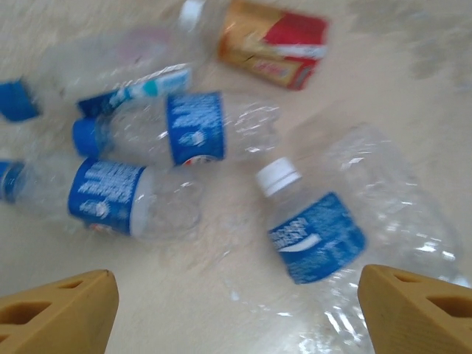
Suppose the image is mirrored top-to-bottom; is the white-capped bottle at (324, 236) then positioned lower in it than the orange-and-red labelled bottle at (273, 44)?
no
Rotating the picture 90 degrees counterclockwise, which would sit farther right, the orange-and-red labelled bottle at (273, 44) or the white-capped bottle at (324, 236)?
the white-capped bottle
